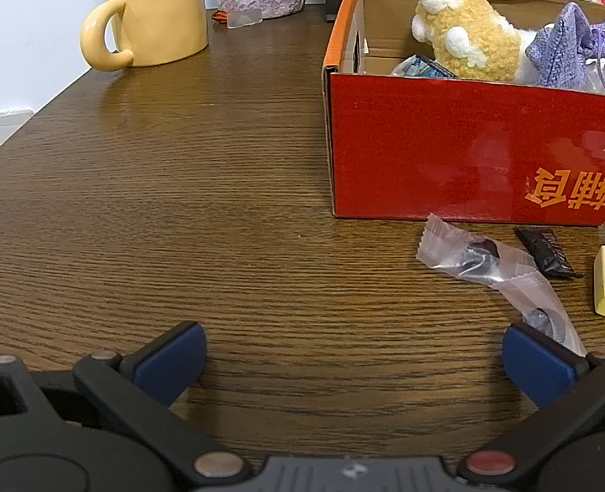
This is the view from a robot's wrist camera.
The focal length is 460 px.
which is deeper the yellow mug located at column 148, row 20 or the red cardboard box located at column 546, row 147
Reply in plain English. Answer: From the camera's viewpoint, the farther of the yellow mug located at column 148, row 20 and the red cardboard box located at column 546, row 147 is the yellow mug.
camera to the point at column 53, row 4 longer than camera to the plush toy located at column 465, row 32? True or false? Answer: True
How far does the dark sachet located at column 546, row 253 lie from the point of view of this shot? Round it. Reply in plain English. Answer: The camera's distance to the dark sachet located at column 546, row 253 comes out to 18 cm.
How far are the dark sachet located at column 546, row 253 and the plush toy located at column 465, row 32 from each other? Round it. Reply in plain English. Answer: The real-world distance between the dark sachet located at column 546, row 253 and the plush toy located at column 465, row 32 is approximately 16 cm.
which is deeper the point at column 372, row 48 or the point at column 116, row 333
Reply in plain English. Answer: Looking at the point at column 372, row 48 and the point at column 116, row 333, the one further back is the point at column 372, row 48.
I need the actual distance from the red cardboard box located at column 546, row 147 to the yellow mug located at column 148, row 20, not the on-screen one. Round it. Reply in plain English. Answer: Going straight from the red cardboard box located at column 546, row 147 to the yellow mug located at column 148, row 20 covers 35 cm.
